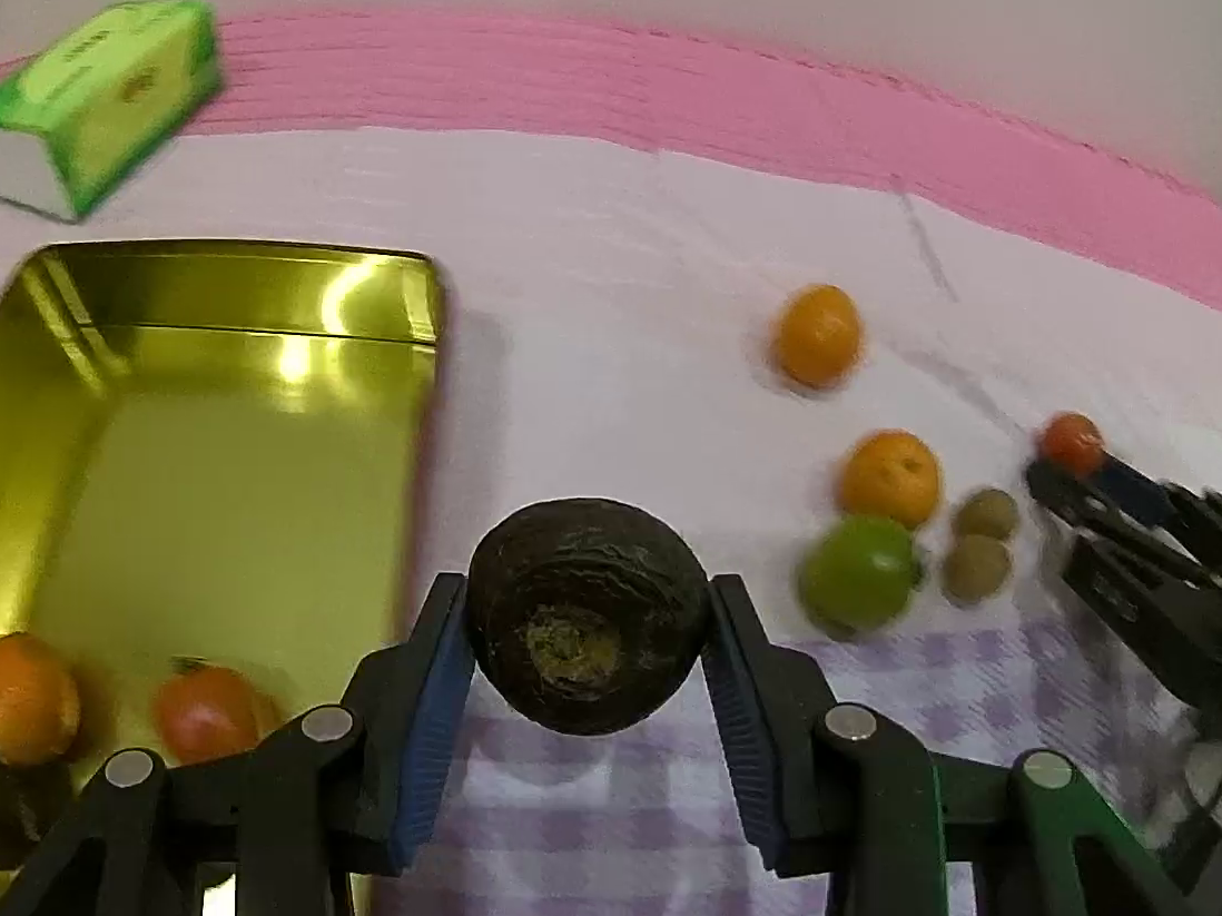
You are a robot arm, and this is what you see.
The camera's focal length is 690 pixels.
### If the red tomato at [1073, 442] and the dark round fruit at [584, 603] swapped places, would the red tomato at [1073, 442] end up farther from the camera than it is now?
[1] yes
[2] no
2

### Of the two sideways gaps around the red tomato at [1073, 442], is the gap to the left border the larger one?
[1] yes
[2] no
1

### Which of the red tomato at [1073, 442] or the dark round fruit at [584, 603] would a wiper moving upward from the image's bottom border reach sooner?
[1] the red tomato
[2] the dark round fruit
2

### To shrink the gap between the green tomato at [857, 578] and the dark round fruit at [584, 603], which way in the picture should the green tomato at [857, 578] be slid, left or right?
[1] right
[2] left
2

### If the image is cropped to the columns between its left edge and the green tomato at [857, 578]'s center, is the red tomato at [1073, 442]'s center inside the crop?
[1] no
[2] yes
1

